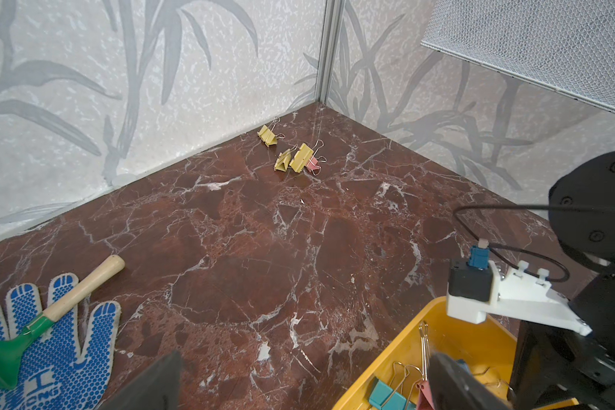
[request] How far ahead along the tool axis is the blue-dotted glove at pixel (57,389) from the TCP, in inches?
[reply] 3.6 inches.
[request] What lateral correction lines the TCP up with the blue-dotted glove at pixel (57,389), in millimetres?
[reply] 244 millimetres to the left.
